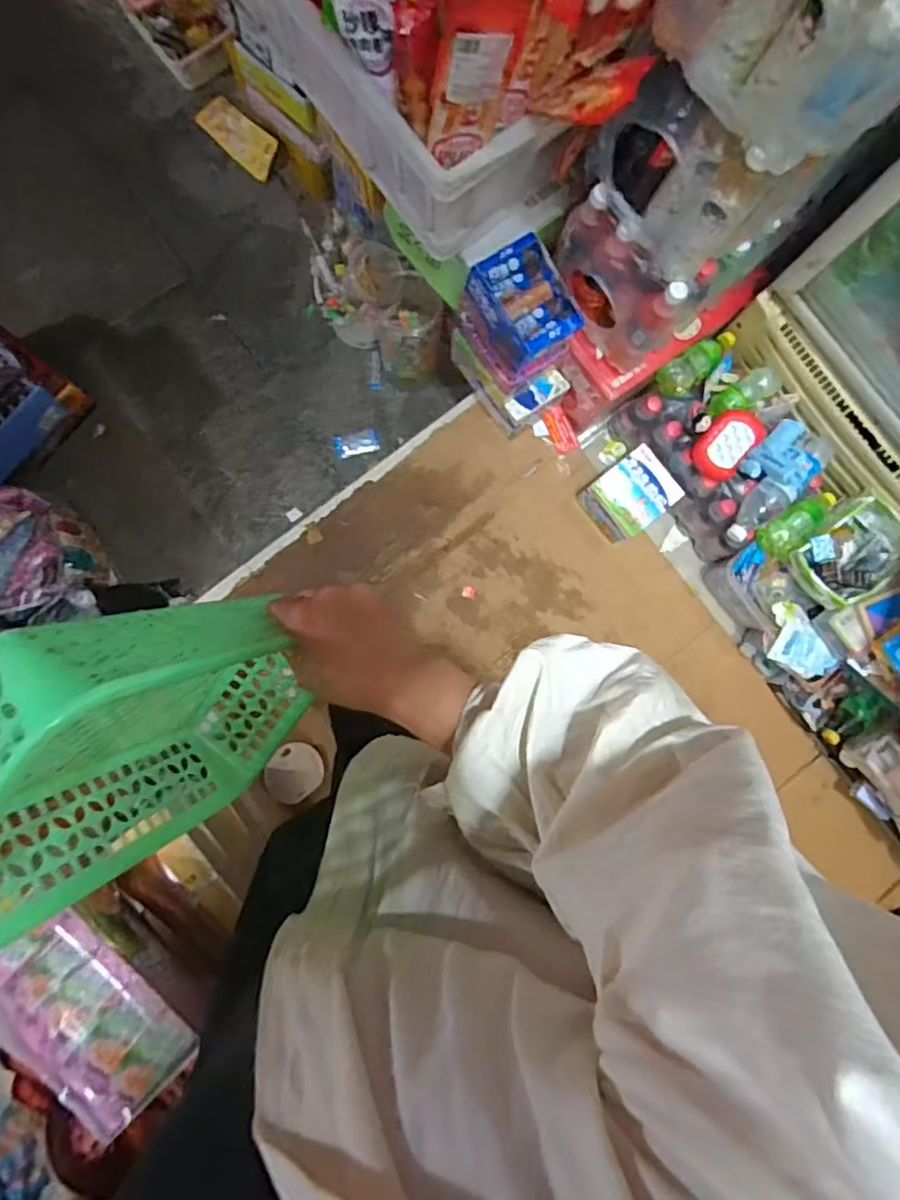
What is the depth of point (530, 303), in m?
0.95
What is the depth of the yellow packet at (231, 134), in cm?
140.0
